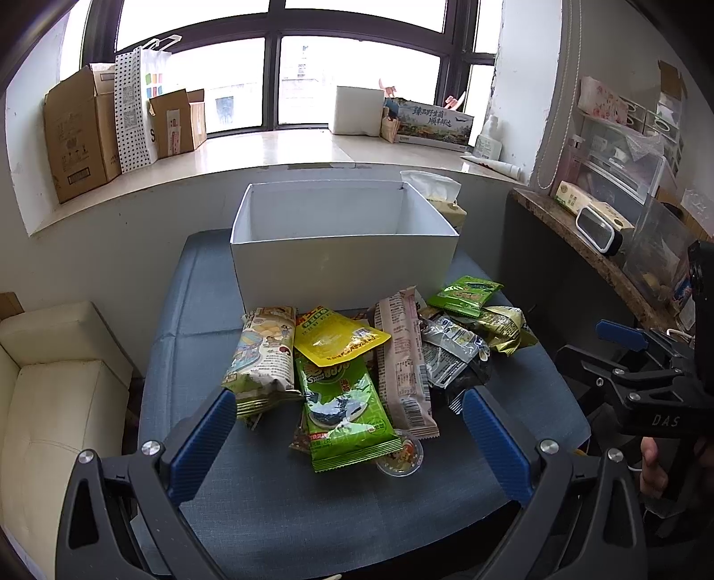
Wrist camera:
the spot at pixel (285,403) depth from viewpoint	28.1 centimetres
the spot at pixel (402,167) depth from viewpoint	55.1 centimetres
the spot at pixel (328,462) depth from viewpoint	21.1 centimetres
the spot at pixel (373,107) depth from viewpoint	72.8 centimetres
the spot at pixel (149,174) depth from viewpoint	48.4 centimetres
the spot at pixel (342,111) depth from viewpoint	72.2 centimetres
